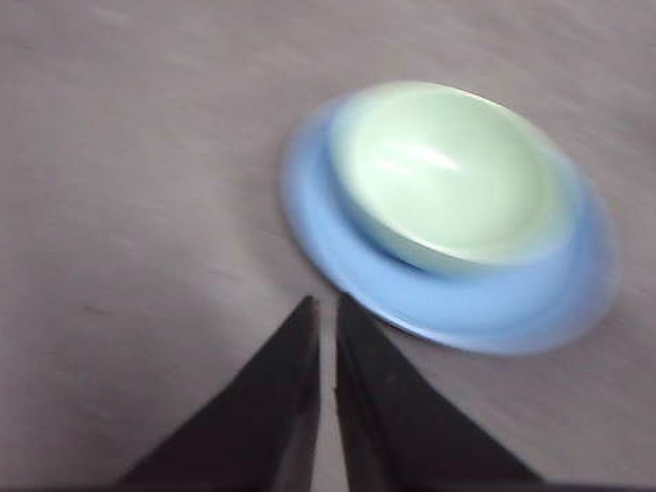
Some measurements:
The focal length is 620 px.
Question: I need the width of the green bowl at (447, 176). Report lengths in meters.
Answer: 0.141 meters

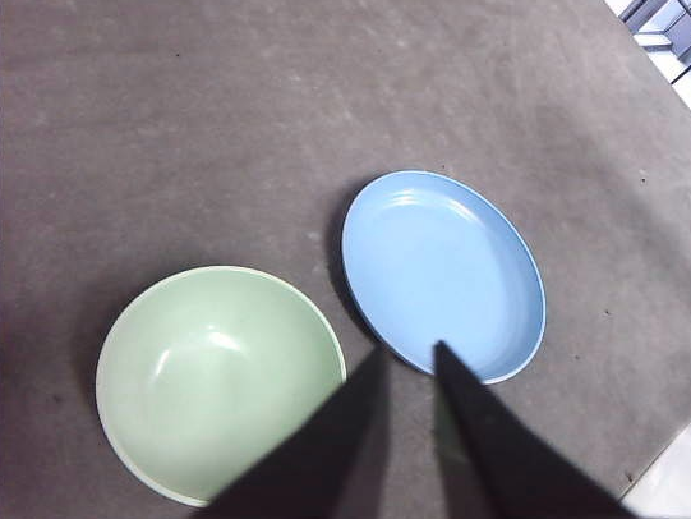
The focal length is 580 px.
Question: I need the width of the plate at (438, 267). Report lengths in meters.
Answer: 0.199 meters

